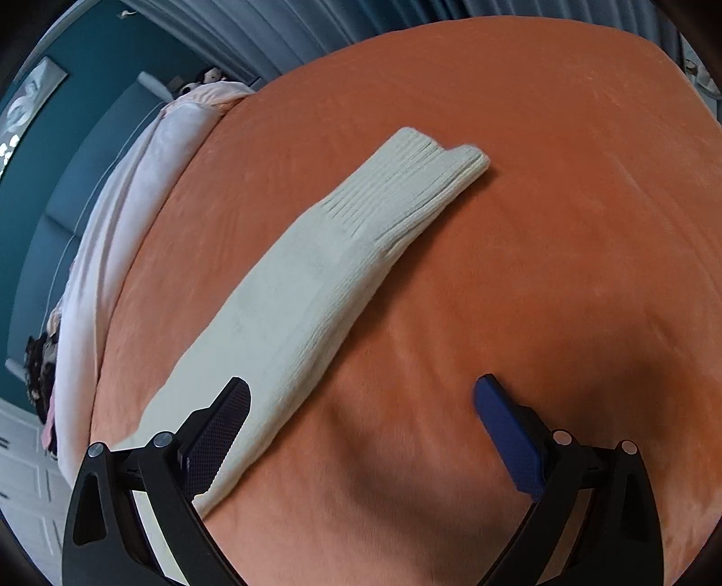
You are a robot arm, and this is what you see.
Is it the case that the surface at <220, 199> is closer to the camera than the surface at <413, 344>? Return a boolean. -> False
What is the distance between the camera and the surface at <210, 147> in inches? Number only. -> 29.2
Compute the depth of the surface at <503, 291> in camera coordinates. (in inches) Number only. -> 4.7
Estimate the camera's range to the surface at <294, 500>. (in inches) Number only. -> 5.1
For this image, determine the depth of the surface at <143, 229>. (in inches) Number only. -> 25.6
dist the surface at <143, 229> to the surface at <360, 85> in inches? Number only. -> 29.8
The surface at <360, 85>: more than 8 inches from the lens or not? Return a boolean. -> True
